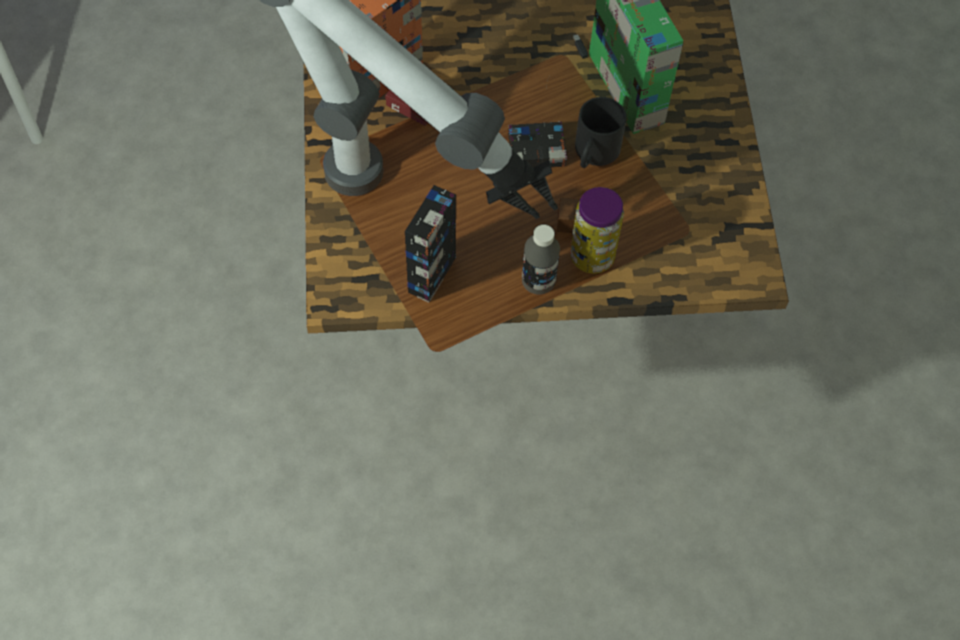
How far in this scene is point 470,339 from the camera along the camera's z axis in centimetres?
310.7

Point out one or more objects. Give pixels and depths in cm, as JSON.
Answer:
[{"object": "bottle", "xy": [540, 261], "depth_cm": 211.8}, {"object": "mug", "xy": [600, 131], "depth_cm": 235.2}]

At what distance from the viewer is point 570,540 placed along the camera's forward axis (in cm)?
288.9

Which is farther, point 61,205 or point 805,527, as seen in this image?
point 61,205

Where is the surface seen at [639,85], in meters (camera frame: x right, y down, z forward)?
(0.258, -0.379, 2.252)

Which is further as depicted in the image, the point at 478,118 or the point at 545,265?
the point at 545,265

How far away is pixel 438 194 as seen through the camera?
2.069 m

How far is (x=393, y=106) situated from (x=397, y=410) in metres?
0.865

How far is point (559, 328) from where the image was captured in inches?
123.02

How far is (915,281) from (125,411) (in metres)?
1.800

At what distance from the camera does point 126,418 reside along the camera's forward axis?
9.846 ft

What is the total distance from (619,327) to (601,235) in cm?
103.0

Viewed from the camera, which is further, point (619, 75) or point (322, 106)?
point (619, 75)

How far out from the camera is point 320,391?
304.0 cm

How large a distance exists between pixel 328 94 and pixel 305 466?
1.093 m

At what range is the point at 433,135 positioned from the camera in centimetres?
234.7

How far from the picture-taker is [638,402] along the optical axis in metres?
3.042

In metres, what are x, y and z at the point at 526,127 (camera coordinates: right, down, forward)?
(0.078, -0.321, 2.323)
